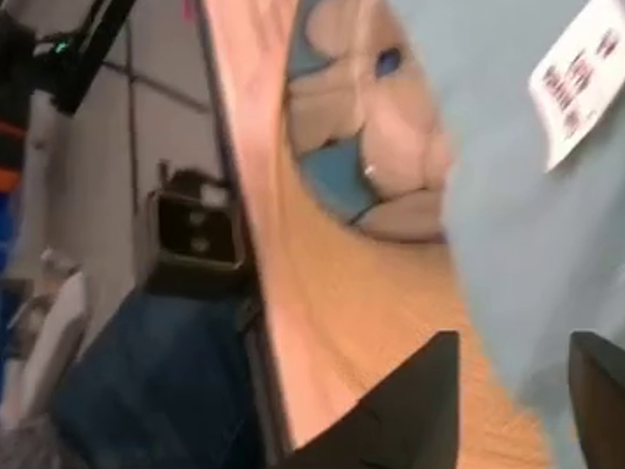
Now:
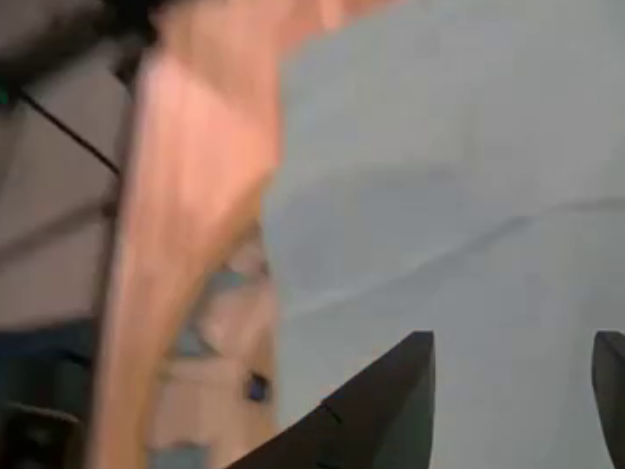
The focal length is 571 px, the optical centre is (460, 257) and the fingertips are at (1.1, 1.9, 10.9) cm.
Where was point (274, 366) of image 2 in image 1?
[398, 28]
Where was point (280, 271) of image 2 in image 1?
out of view
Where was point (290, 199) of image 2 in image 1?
out of view
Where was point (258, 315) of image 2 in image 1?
[365, 1]
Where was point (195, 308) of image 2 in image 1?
[297, 29]
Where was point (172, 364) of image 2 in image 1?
[294, 82]
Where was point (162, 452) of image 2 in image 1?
[308, 156]
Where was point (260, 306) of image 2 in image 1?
out of view
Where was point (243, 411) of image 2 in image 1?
[380, 92]
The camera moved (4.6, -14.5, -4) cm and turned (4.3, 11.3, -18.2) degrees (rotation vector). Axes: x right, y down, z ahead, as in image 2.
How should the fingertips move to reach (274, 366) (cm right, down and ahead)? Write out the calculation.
Match in image 1: (398, 28)
Lens distortion: small
Corrected for the turn = (398, 28) rotated by (-4.3, -11.3, 18.2) degrees = (355, 45)
Parallax in y = 45 − 366 = -321 px
Pixels from centre = 45 − 257 = -212 px
Depth = (focal length × move down − pixels from centre × move ahead) / parallax = (571 × (-14.5) − (-212) × (-4)) / (-321) = (-8279.5 − 848) / (-321) = -9127.5 / (-321) = 28.4 cm
Right of the camera = (x − centre x) × depth / focal length = (274 − 460) × 28.4 / 571 = -9.3 cm
Down from the camera = (y − centre y) × depth / focal length = (366 − 257) × 28.4 / 571 = 5.4 cm
From the fingertips = (right, down, depth) − fingertips = (-9.3, 5.4, 28.4) − (1.1, 1.9, 10.9) = (-10.4, 3.5, 17.5) cm
Would the fingertips close on that exact spot? no
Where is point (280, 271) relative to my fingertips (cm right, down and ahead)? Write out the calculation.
Match in image 1: out of view, so can't triangulate
Estimated depth ≈ 30.7 cm
Right of the camera = (x − centre x) × depth / focal length = (280 − 460) × 30.7 / 571 = -9.7 cm
Down from the camera = (y − centre y) × depth / focal length = (271 − 257) × 30.7 / 571 = 0.8 cm
From the fingertips = (right, down, depth) − fingertips = (-9.7, 0.8, 30.7) − (1.1, 1.9, 10.9) = (-10.8, -1.1, 19.8) cm
Would the fingertips close on that exact spot? no
